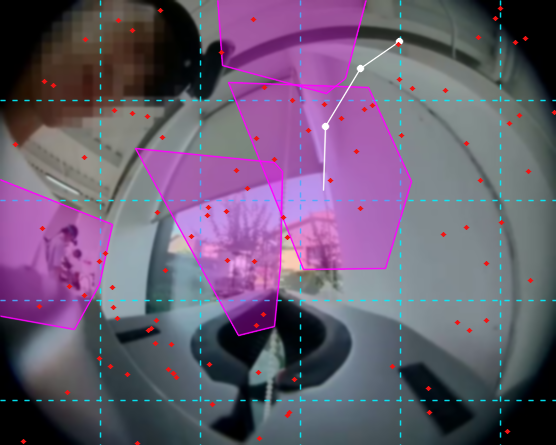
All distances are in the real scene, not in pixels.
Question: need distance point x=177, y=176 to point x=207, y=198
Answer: around 34.9 cm

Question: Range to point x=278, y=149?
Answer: around 33.7 cm

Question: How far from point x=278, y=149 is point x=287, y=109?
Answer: around 24.6 cm

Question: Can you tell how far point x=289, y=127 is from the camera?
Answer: around 35.9 cm

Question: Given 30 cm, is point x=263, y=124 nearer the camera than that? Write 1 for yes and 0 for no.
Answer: 0

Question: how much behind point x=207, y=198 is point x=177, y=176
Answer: around 15.8 cm

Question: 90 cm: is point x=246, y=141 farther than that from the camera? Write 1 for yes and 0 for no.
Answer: 0

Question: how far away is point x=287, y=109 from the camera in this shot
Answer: around 40.7 cm

